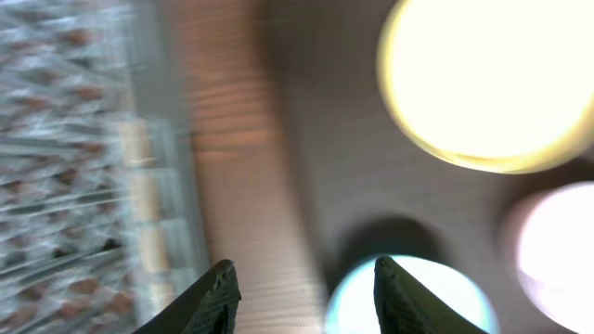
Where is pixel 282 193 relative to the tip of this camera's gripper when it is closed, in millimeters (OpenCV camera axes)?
(-14, -9, 197)

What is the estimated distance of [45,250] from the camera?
28.9 centimetres

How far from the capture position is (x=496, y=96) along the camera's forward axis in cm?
28.1

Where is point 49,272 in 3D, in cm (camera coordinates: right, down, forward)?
(-24.1, 10.1, 28.8)

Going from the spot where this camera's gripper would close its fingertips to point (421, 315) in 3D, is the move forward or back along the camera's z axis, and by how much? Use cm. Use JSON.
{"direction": "back", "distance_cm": 3.5}

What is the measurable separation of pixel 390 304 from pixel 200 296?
4.7cm

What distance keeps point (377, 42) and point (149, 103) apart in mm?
212

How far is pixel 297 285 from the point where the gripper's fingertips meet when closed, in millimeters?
212

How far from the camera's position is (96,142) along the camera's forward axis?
29.3 centimetres

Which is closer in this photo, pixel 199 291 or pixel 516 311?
pixel 199 291

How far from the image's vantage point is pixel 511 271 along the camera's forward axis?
0.28 m

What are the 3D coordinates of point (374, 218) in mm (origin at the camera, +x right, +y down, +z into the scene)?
(72, 48, 287)

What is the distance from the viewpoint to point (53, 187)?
29.1cm

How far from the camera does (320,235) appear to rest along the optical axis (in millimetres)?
290

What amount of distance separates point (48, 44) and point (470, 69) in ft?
1.34

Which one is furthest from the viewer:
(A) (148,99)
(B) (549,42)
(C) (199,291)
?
(B) (549,42)

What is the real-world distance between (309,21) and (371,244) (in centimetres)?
22.2

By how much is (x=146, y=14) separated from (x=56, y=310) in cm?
29.2

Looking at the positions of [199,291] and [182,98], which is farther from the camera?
[182,98]

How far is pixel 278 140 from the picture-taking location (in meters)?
0.29

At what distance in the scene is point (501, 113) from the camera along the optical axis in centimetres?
28.0

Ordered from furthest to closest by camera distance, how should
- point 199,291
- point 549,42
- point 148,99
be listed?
1. point 549,42
2. point 148,99
3. point 199,291

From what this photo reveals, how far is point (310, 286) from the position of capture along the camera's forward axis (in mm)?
291

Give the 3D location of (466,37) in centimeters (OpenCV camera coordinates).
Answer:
(15.8, -12.3, 28.1)

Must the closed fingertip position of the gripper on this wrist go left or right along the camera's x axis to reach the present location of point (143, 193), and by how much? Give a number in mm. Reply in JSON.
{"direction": "left", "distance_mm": 113}
